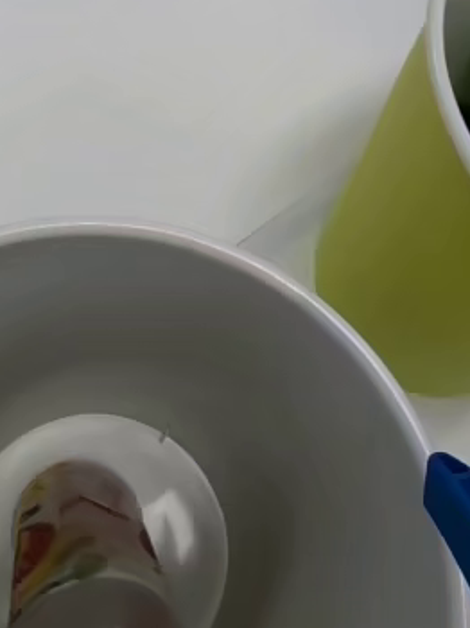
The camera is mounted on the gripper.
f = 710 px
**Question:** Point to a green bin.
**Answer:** (406,262)

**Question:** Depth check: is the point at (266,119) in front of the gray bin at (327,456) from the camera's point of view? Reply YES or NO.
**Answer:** NO.

